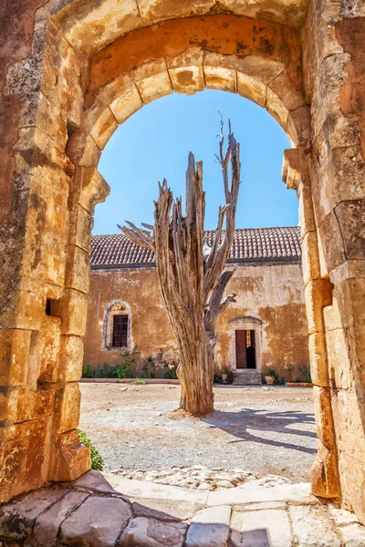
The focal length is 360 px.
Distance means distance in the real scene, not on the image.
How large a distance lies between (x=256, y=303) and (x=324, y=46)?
1240 cm

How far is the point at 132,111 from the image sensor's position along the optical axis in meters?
3.41

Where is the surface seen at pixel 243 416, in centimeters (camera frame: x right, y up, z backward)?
(117, -275, -684)

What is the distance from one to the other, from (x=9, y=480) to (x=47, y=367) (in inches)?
28.1

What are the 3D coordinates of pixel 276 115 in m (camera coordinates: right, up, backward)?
(0.84, 1.41, -3.17)

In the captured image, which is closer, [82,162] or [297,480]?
[82,162]

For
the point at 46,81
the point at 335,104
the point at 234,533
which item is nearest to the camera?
the point at 234,533

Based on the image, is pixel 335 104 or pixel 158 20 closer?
pixel 335 104

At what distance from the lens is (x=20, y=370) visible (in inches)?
89.4

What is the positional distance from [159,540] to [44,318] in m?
1.52

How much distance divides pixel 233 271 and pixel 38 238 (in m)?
6.08

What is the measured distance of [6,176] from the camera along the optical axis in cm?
255

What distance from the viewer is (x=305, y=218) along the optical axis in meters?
2.62

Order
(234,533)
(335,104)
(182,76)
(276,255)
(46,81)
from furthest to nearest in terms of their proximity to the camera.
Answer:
(276,255), (182,76), (46,81), (335,104), (234,533)

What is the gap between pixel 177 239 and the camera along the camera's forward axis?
645cm

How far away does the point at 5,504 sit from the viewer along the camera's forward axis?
2088 millimetres

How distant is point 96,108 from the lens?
3100mm

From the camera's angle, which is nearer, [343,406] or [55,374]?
[343,406]

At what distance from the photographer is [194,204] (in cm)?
671

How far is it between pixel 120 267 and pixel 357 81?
13990 millimetres

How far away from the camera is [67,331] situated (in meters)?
2.68

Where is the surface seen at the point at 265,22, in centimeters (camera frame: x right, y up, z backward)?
(69, 210, -297)

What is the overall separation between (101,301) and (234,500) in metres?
13.7
